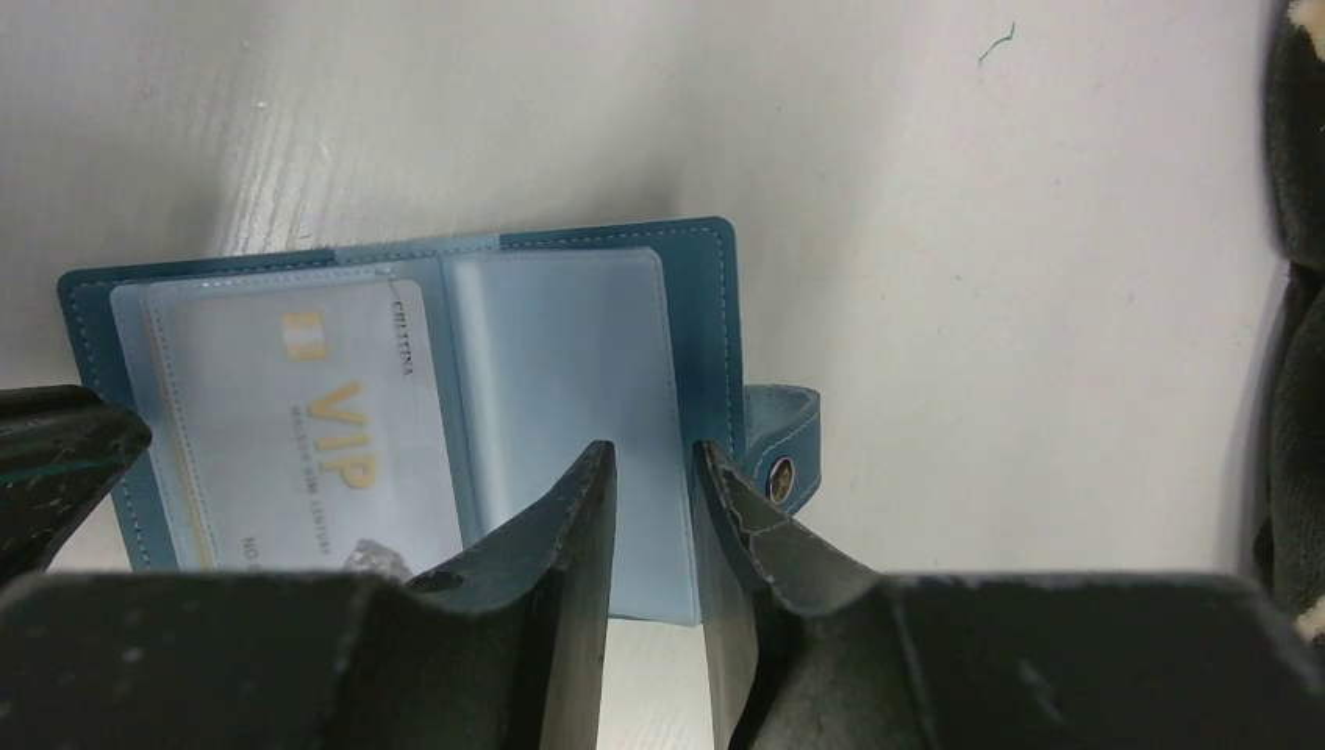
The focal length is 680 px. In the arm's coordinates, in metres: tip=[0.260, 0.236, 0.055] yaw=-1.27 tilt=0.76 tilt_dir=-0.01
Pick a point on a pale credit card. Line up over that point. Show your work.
Pale credit card: pixel (296, 363)
Going straight down, the gripper lands at: (643, 445)
Gap right in the image ≈ -0.077 m
Gap up in the image ≈ 0.019 m
Image right, in the arm's axes = (cos(yaw), sin(yaw)) = (cos(-1.27), sin(-1.27)) = (0.296, -0.955)
Image up, in the arm's axes = (-sin(yaw), cos(yaw)) = (0.955, 0.296)
Move = gap right * image right + gap up * image up = -0.077 * (0.296, -0.955) + 0.019 * (0.955, 0.296) = (-0.005, 0.079) m
Goal = tip + move = (0.260, 0.236) + (-0.005, 0.079) = (0.255, 0.315) m
Distance to move = sqrt((-0.005)^2 + 0.079^2) = 0.079 m
Lined up to begin with (within 0.02 m)? 0.079 >= 0.02, so no
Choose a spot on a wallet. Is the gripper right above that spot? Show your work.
Wallet: pixel (371, 386)
Going straight down, the gripper lands at: (643, 445)
Gap right in the image ≈ -0.061 m
Gap up in the image ≈ 0.013 m
Image right, in the arm's axes = (cos(yaw), sin(yaw)) = (cos(-1.27), sin(-1.27)) = (0.296, -0.955)
Image up, in the arm's axes = (-sin(yaw), cos(yaw)) = (0.955, 0.296)
Move = gap right * image right + gap up * image up = -0.061 * (0.296, -0.955) + 0.013 * (0.955, 0.296) = (-0.006, 0.062) m
Goal = tip + move = (0.260, 0.236) + (-0.006, 0.062) = (0.254, 0.298) m
Distance to move = sqrt((-0.006)^2 + 0.062^2) = 0.062 m
Lined up (within 0.02 m)? 0.062 >= 0.02, so no
